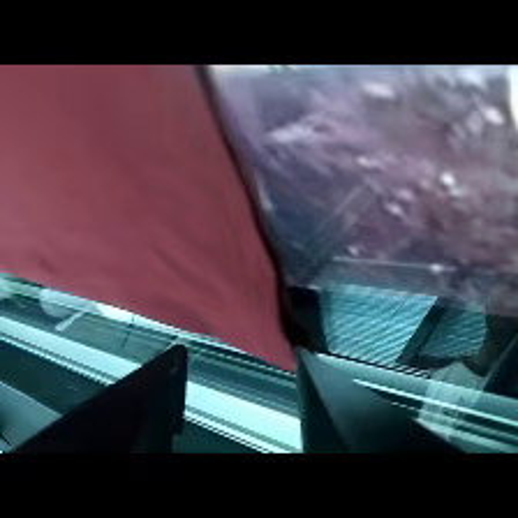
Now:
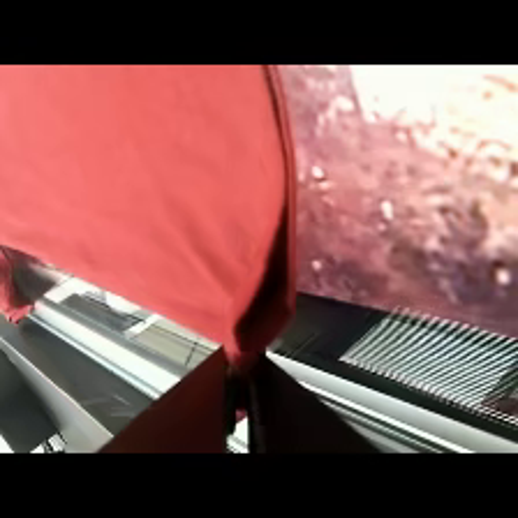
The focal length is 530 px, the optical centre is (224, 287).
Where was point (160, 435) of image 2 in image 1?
on the gripper
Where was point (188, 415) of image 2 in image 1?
on the gripper
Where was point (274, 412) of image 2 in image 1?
on the gripper
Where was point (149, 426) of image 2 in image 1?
on the gripper
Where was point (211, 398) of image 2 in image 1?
on the gripper
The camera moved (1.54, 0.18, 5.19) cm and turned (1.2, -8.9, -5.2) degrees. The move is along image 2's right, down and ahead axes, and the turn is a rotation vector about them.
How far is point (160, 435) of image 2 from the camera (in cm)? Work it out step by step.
Same point in image 1: it moves with the camera, so can't triangulate
Depth by eye ≈ 10.5 cm
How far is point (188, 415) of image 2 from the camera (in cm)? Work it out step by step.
Same point in image 1: it moves with the camera, so can't triangulate
Depth by eye ≈ 11.4 cm
